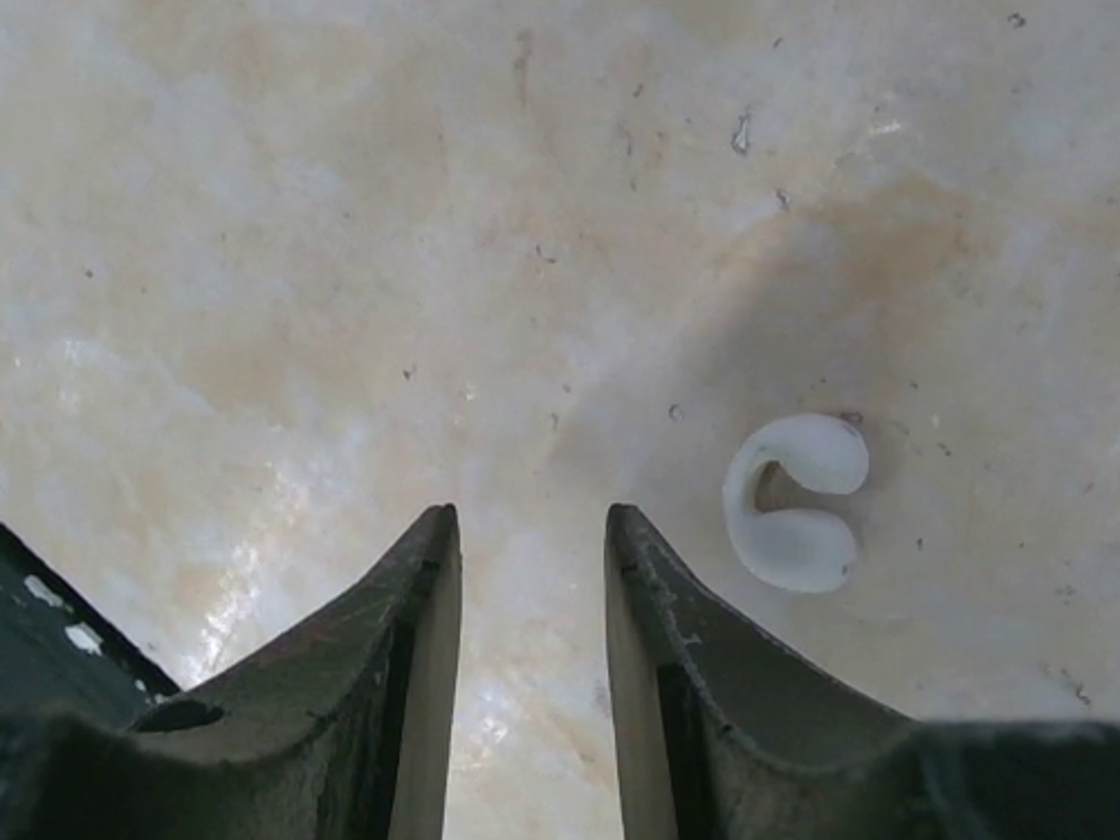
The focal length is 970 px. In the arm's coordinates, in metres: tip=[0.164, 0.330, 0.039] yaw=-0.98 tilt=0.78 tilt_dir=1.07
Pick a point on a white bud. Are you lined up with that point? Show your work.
White bud: pixel (793, 555)
Going straight down, the gripper lands at: (598, 481)
Gap right in the picture ≈ 0.035 m
Gap up in the picture ≈ -0.007 m
Picture right, in the arm's axes = (cos(yaw), sin(yaw)) = (cos(-0.98), sin(-0.98)) = (0.557, -0.830)
Picture up, in the arm's axes = (-sin(yaw), cos(yaw)) = (0.830, 0.557)
Move = gap right × picture right + gap up × picture up = 0.035 × (0.557, -0.830) + (-0.007) × (0.830, 0.557) = (0.014, -0.033) m
Target = tip + move = (0.164, 0.330) + (0.014, -0.033) = (0.178, 0.297) m
Distance to move = √(0.014² + (-0.033)²) = 0.036 m
Lined up (within 0.02 m)? 0.036 ≥ 0.02, so no
